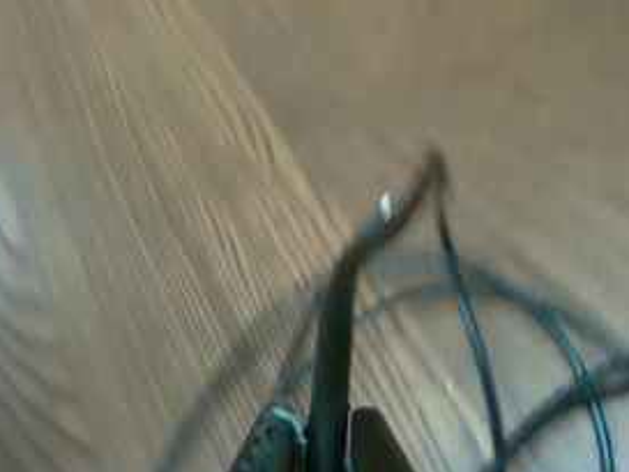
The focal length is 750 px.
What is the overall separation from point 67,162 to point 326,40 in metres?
0.176

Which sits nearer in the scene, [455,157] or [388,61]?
[455,157]

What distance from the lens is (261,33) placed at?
18.16 inches

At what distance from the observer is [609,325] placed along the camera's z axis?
1.058 feet

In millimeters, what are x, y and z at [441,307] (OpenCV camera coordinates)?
(59, 33, 350)

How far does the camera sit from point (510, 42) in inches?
15.77

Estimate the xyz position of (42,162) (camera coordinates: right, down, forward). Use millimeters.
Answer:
(-170, -47, 472)

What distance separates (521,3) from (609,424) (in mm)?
232

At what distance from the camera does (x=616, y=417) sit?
0.307m

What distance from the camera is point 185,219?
0.418m

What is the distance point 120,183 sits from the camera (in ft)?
1.458

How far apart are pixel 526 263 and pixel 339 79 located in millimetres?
155

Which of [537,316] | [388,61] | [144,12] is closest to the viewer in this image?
[537,316]

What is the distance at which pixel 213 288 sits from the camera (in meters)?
0.393

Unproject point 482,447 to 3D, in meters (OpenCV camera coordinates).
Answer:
(0.071, 0.088, 0.319)

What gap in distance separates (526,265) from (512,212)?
2.8 cm

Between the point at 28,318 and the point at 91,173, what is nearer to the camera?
the point at 28,318

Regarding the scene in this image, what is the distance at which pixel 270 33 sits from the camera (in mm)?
459

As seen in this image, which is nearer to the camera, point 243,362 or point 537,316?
point 537,316

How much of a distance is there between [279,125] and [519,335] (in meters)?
0.179

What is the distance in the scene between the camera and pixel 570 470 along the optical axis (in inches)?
12.00

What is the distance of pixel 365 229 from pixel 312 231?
28 mm

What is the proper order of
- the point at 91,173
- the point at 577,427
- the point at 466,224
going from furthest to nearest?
the point at 91,173 > the point at 466,224 > the point at 577,427
